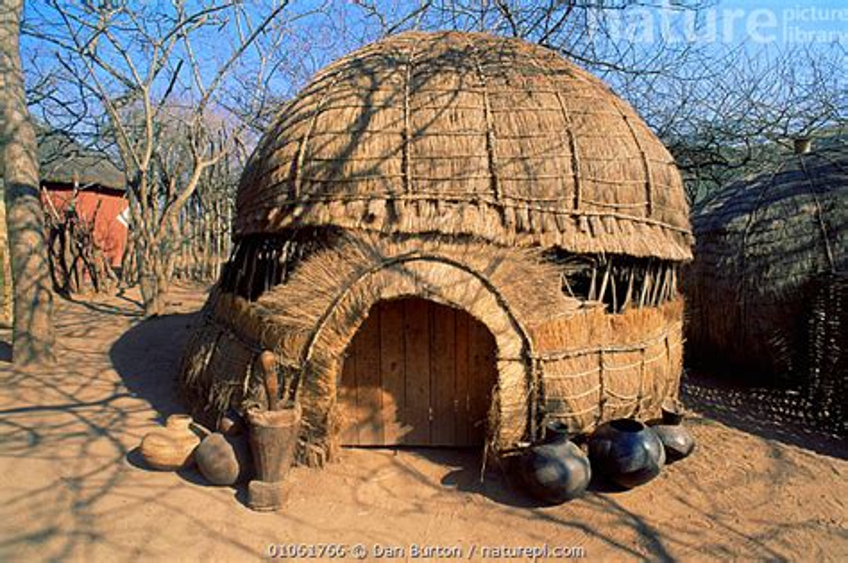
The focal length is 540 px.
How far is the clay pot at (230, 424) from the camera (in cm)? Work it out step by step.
Endpoints: (216, 423), (243, 423)
True size: about 23.7 cm
Size in the image = 243 - 216 = 27 px
Depth = focal length * true size / size in the image = 540 * 23.7 / 27 = 474.0 cm
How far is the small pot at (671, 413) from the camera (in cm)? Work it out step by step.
Endpoints: (673, 398), (673, 425)
True size: about 27.1 cm
Size in the image = 425 - 398 = 27 px
Depth = focal length * true size / size in the image = 540 * 27.1 / 27 = 542.0 cm
